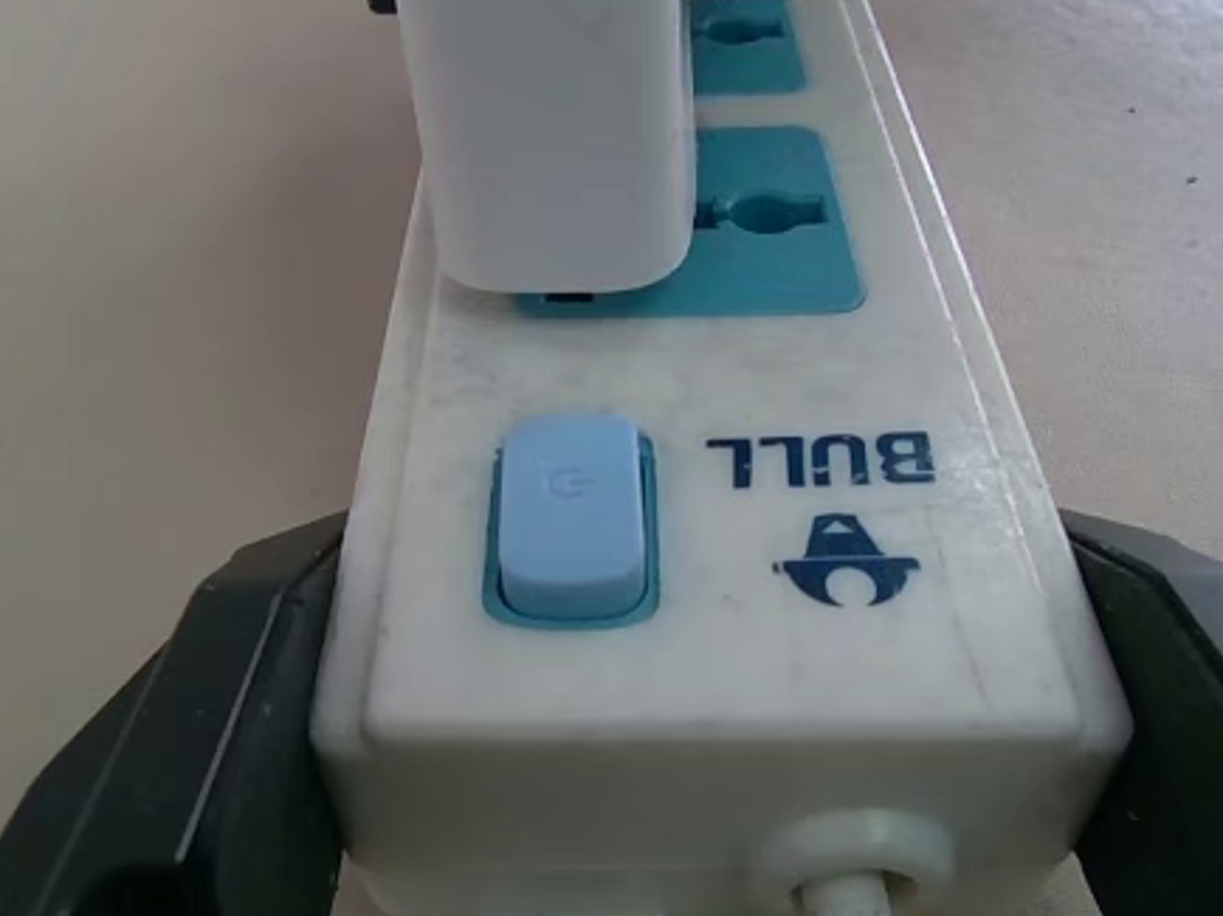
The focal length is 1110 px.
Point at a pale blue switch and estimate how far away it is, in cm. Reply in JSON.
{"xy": [570, 466], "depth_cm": 8.8}
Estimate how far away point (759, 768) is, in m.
0.077
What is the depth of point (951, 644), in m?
0.079
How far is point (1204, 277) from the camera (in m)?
0.161
